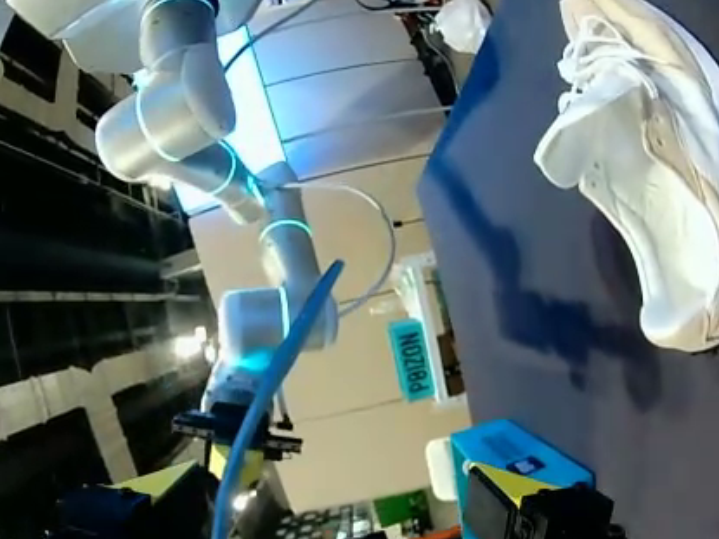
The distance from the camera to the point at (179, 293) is 6.7m.
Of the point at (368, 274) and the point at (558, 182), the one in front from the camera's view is the point at (558, 182).
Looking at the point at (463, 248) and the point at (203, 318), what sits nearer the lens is the point at (463, 248).
